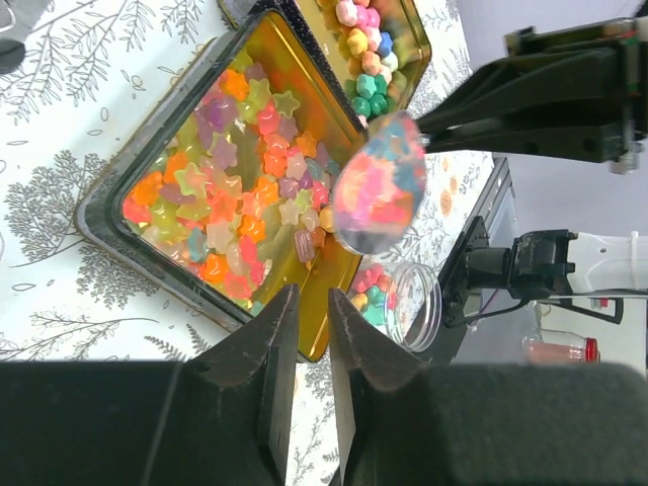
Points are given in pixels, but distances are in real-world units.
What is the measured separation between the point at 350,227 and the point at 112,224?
10.9 centimetres

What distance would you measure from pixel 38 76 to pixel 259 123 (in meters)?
0.135

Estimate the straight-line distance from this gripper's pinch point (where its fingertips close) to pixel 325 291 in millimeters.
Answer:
156

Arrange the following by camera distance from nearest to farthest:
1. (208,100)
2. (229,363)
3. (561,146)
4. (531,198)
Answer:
1. (229,363)
2. (561,146)
3. (208,100)
4. (531,198)

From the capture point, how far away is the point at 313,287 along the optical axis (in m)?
0.315

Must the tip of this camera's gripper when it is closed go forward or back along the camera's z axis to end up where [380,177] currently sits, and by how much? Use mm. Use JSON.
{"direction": "forward", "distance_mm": 56}

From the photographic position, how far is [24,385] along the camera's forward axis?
32 millimetres

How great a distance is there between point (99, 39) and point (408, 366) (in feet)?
0.786

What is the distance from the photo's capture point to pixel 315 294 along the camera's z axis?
12.08 inches

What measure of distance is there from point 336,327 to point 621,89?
207 mm

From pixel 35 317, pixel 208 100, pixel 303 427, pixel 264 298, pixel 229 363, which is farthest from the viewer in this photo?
pixel 303 427

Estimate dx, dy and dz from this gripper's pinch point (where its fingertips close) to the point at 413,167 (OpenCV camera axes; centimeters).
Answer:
(5.9, -6.5, 8.6)

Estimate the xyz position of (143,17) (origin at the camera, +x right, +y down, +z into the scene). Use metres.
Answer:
(-0.104, -0.137, 0.236)

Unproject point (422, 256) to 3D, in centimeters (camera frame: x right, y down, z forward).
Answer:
(13.6, 1.3, 50.6)

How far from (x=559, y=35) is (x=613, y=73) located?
0.181ft

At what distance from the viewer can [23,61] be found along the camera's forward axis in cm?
19.1

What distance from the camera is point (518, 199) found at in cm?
81.4

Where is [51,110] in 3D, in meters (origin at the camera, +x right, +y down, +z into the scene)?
(-0.134, -0.069, 0.199)

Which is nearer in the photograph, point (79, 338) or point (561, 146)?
point (79, 338)

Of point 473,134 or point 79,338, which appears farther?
point 473,134

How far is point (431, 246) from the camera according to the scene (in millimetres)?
527

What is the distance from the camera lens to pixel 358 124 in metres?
0.308

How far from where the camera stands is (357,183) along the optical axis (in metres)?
0.192

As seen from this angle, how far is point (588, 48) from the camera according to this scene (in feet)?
0.694

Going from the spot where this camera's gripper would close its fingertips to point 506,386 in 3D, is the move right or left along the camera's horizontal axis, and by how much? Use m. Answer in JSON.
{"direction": "right", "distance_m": 0.017}

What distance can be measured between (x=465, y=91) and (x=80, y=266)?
0.263 meters

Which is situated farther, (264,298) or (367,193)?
(264,298)
